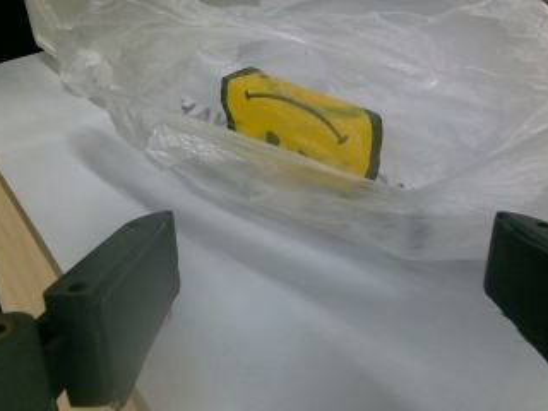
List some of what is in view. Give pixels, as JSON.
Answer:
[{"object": "bag", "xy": [449, 103]}]

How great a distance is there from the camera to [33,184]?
0.294m

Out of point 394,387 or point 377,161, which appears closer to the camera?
point 394,387

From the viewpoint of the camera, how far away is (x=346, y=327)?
165 millimetres

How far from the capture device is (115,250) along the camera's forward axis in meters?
0.079

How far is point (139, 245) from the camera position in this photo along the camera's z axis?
0.265 ft

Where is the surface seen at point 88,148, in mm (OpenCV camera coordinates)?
(-156, -48, 323)

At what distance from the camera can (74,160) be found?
1.023 ft

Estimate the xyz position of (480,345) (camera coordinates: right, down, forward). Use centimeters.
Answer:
(8.6, 5.9, 15.0)

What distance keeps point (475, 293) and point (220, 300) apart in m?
0.122

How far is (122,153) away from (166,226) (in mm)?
241

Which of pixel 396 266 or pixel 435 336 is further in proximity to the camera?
pixel 396 266

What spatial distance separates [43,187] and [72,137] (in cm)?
7.2

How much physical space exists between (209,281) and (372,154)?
0.109 m

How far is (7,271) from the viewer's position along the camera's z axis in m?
0.235

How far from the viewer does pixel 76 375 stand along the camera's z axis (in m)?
0.067

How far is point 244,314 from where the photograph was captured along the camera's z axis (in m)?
0.178

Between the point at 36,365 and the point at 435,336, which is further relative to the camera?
the point at 435,336
